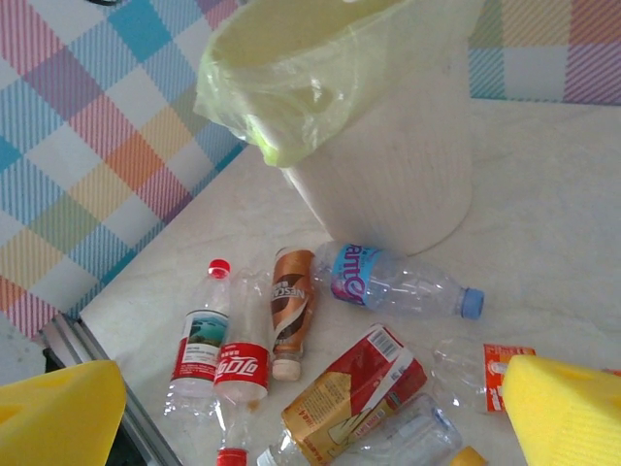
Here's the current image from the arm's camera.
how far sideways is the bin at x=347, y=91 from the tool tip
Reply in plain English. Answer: Maybe 1.2 inches right.
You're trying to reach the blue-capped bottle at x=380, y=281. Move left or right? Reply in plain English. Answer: Should be right.
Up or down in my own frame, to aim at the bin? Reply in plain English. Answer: Looks like up.
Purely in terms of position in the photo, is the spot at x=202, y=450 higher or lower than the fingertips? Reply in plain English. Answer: The spot at x=202, y=450 is lower in the photo.
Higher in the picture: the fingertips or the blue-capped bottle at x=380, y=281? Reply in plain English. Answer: The blue-capped bottle at x=380, y=281 is higher in the picture.
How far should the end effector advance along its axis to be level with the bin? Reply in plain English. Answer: Around 9.7 inches to go.
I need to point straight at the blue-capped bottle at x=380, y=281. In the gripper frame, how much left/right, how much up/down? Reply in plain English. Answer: It's 3.1 inches right and 6.3 inches down in the gripper's frame.
